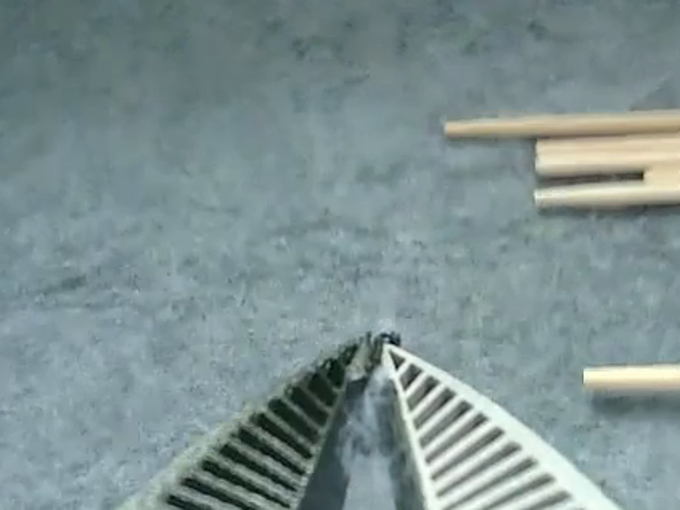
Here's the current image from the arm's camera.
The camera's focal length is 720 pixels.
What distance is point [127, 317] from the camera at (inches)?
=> about 9.0 inches
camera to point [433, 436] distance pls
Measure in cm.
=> about 10.0 centimeters
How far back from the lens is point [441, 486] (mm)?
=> about 91 millimeters
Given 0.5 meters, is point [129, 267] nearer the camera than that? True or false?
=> true
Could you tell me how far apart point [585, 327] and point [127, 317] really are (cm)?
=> about 13.6 centimeters
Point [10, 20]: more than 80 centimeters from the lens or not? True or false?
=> false
